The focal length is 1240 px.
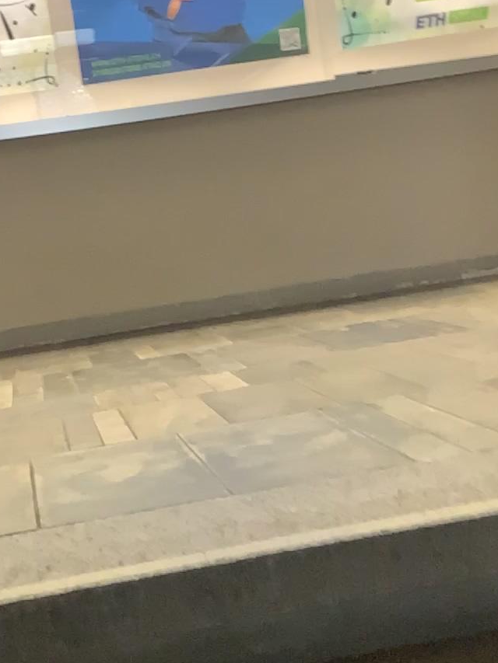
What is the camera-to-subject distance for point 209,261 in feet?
15.2

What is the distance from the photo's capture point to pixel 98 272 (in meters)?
4.56

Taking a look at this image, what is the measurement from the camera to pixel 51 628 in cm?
144

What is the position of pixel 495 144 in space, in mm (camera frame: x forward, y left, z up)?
(4803, -931, 707)

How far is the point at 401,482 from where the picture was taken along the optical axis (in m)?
1.70

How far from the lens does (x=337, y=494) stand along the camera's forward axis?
5.50ft

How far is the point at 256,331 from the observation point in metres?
4.17

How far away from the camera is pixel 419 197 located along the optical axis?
4.76 meters

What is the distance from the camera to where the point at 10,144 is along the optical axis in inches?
174

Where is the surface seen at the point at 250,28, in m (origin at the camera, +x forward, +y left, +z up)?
(4.57, 0.00, 1.10)

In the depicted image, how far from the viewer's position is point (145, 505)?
177cm
